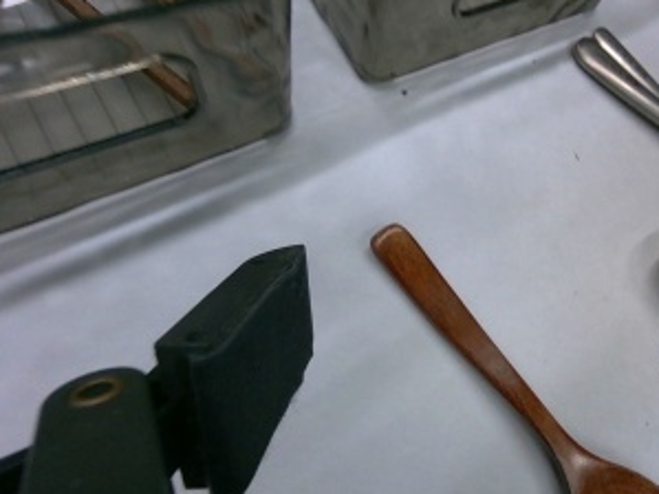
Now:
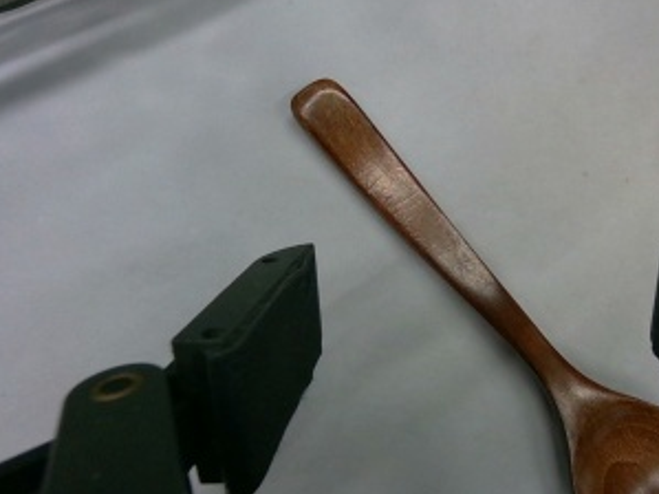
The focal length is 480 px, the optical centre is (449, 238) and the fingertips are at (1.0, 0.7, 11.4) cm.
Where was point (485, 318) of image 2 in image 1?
[507, 400]
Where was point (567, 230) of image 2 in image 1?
[563, 335]
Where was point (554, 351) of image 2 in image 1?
[559, 427]
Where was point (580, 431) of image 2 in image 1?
[581, 490]
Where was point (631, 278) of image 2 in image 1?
[611, 372]
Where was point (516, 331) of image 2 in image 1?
[531, 411]
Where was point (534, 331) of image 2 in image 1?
[544, 411]
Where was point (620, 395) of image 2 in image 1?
[608, 463]
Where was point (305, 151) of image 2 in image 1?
[377, 275]
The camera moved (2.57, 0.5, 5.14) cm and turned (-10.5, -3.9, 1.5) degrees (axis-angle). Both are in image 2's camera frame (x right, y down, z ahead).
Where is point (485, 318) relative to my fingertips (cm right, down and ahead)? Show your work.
In image 1: (507, 400)
Lens distortion: small
With the camera's turn undone = (507, 400) rotated by (10.5, 3.9, -1.5) degrees = (540, 306)
Parallax in x = 540 - 485 = 55 px
Pixels from centre = 540 - 449 = 91 px
Depth = (focal length · move right - pixels from centre · move ahead) / parallax = (480 · 2.57 - 91 · 5.14) / 55 = (1233.6 - 467.74) / 55 = 765.86 / 55 = 13.9 cm
Right of the camera = (x - centre x) · depth / focal length = (485 - 449) · 13.9 / 480 = 1.0 cm
Down from the camera = (y - centre y) · depth / focal length = (318 - 238) · 13.9 / 480 = 2.3 cm
From the fingertips = (right, down, depth) - fingertips = (1.0, 2.3, 13.9) - (1.0, 0.7, 11.4) = (0.0, 1.6, 2.5) cm
If I closed now, would that point be between the fingertips? no
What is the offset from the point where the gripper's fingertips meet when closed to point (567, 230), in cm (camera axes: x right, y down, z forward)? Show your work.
In image 1: (563, 335)
Lens distortion: small
With the camera's turn undone = (563, 335) rotated by (10.5, 3.9, -1.5) degrees = (597, 243)
Parallax in x = 597 - 567 = 30 px
Pixels from centre = 597 - 449 = 148 px
Depth = (focal length · move right - pixels from centre · move ahead) / parallax = (480 · 2.57 - 148 · 5.14) / 30 = (1233.6 - 760.72) / 30 = 472.88 / 30 = 15.8 cm
Right of the camera = (x - centre x) · depth / focal length = (567 - 449) · 15.8 / 480 = 3.9 cm
Down from the camera = (y - centre y) · depth / focal length = (230 - 238) · 15.8 / 480 = -0.3 cm
From the fingertips = (right, down, depth) - fingertips = (3.9, -0.3, 15.8) - (1.0, 0.7, 11.4) = (2.9, -1.0, 4.4) cm
If I closed now, would that point be between the fingertips? no
